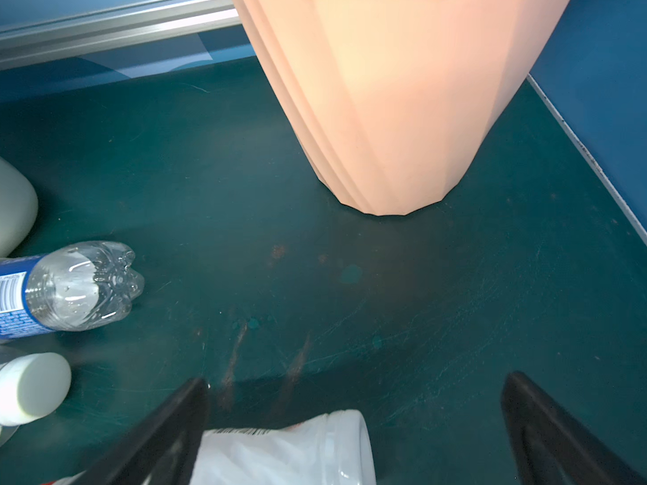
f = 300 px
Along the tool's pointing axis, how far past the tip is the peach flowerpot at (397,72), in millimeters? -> 85 millimeters
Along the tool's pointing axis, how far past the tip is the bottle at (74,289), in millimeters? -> 105 millimeters
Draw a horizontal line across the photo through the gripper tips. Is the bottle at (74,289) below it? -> no
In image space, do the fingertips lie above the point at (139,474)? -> yes
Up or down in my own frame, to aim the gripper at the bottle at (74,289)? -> down
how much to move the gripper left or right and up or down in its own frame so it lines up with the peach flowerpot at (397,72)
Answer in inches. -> 1.0 inches to the right, then 3.3 inches up
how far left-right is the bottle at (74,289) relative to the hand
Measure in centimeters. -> 18.7 centimeters to the left
